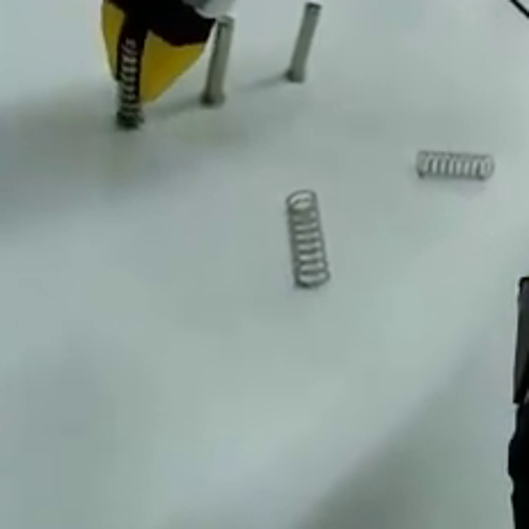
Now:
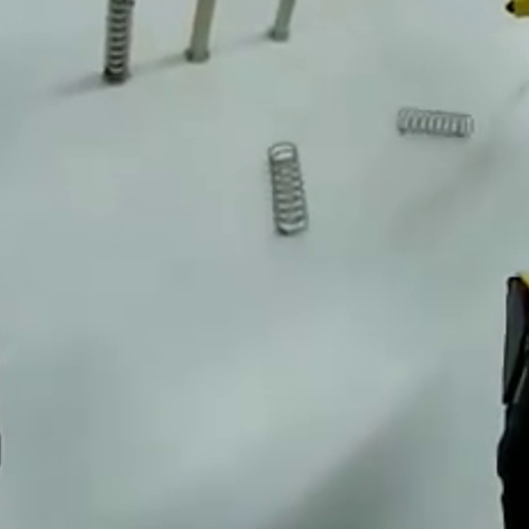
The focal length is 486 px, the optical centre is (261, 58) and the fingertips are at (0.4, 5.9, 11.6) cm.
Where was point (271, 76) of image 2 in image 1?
[288, 120]
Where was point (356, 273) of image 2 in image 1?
[376, 324]
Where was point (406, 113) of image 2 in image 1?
[425, 156]
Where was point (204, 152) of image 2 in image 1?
[221, 201]
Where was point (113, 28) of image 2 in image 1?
[126, 71]
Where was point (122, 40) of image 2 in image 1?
[136, 83]
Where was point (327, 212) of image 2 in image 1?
[346, 262]
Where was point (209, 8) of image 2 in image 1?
[224, 49]
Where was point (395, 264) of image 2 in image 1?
[411, 308]
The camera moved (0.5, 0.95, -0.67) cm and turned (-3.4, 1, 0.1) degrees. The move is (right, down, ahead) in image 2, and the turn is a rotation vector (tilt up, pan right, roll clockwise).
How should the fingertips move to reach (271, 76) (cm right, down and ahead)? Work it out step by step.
Match in image 1: (288, 120)
Lens distortion: small
Corrected for the turn = (288, 120) rotated by (3.4, -1, -0.1) degrees = (279, 91)
Shift in y = 91 - 76 = 15 px
Pixels from centre = 91 - 58 = 33 px
Depth = (focal length * move down - pixels from centre * move ahead) / shift = (486 * 0.95 - 33 * (-0.67)) / 15 = (461.7 - (-22.11)) / 15 = 483.81 / 15 = 32.3 cm
Right of the camera = (x - centre x) * depth / focal length = (271 - 261) * 32.3 / 486 = 0.7 cm
Down from the camera = (y - centre y) * depth / focal length = (76 - 58) * 32.3 / 486 = 1.2 cm
From the fingertips = (right, down, depth) - fingertips = (0.7, 1.2, 32.3) - (0.4, 5.9, 11.6) = (0.3, -4.7, 20.7) cm
Between the fingers? no
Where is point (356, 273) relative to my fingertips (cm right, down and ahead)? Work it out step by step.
Match in image 1: (376, 324)
Lens distortion: too large to triangulate
Estimated depth ≈ 20.2 cm
Right of the camera ≈ 4.3 cm
Down from the camera ≈ 9.8 cm
From the fingertips = (right, down, depth) - fingertips = (4.3, 9.8, 20.2) - (0.4, 5.9, 11.6) = (3.9, 3.9, 8.6) cm
Between the fingers? no
